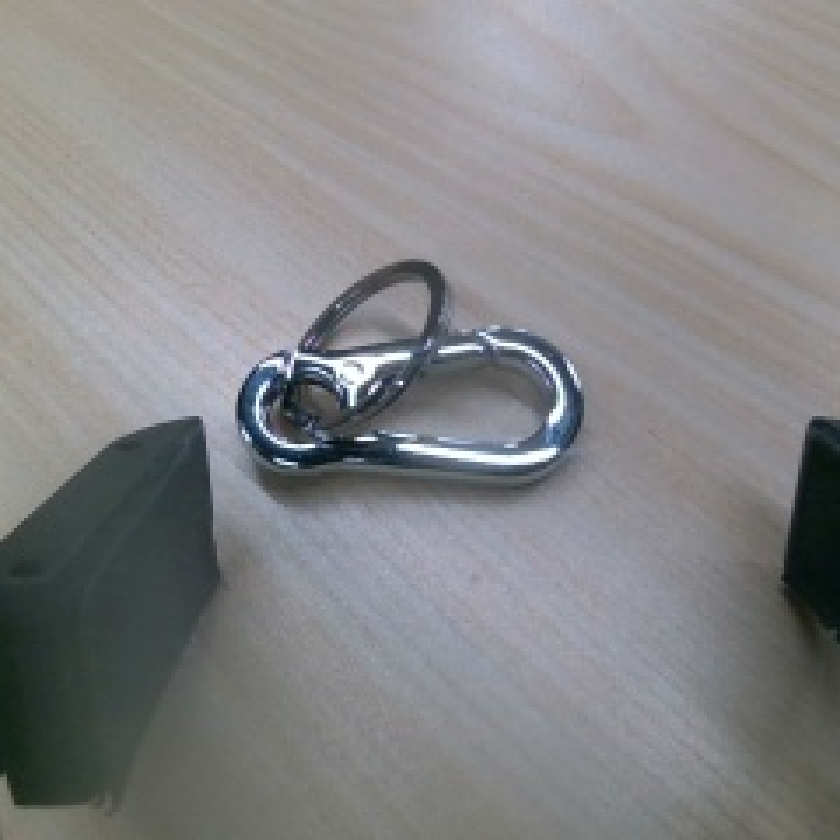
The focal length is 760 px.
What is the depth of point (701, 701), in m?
0.095
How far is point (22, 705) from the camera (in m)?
0.060
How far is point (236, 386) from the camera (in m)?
0.119
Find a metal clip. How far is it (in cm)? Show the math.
Pixel: (302, 442)
Endpoints: (258, 365), (576, 377)
Apparent span = sqrt((576 - 258)^2 + (377 - 365)^2) = 318 px
Actual span ≈ 4.7 cm
Depth = focal length * actual span / apparent span = 760 * 4.7 / 318 = 11.2 cm
